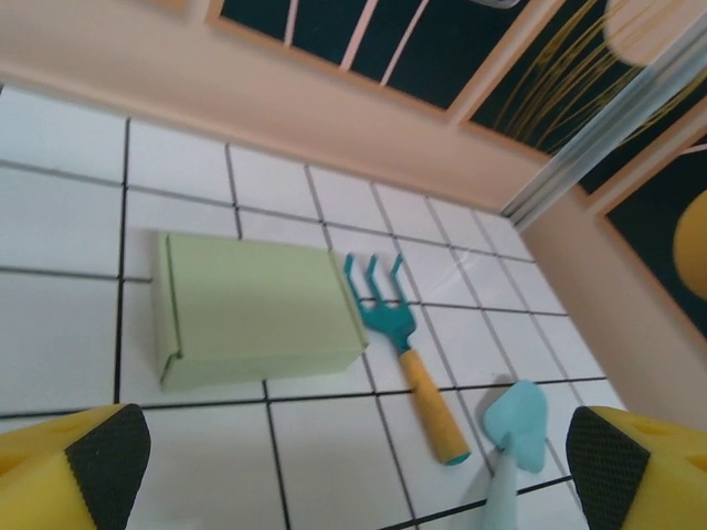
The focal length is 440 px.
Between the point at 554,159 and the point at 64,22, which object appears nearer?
the point at 64,22

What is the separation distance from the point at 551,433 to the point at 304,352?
307 millimetres

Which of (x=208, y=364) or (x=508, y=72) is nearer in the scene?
(x=208, y=364)

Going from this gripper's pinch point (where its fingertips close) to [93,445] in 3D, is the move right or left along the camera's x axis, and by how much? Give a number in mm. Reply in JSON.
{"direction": "left", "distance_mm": 47}

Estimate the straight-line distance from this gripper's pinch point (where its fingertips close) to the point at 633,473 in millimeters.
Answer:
51

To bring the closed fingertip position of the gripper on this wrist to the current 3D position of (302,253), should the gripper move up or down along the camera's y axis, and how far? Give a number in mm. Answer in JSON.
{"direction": "up", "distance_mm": 46}

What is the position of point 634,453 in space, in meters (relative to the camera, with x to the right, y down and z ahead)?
(0.048, 0.031, 0.073)

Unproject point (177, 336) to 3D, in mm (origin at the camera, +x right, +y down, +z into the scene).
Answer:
(-109, 43, 273)

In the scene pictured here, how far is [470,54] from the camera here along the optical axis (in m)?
0.526

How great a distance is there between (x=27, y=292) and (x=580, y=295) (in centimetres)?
70.9

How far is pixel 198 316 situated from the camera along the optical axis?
28.9 centimetres

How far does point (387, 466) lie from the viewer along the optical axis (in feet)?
1.105

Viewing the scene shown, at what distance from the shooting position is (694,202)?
1.926 ft

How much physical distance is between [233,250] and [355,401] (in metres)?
0.157

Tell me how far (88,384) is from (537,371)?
46.0 cm

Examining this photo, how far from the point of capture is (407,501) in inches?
12.85

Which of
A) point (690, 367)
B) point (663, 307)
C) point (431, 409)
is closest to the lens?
point (431, 409)

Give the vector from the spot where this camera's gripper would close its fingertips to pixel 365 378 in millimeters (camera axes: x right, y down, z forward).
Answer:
(10, 62, 286)

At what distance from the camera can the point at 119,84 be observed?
43.8 cm

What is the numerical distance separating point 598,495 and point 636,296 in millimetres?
655

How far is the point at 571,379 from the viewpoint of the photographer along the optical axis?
0.545 m

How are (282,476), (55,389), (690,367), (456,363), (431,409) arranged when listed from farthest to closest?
(690,367), (456,363), (431,409), (282,476), (55,389)

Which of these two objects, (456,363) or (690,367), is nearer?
(456,363)

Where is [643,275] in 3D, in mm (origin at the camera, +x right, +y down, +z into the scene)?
(421, 12, 624)

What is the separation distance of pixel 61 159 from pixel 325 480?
0.332m

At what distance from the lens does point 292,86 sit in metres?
0.494

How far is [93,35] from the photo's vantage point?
1.314 feet
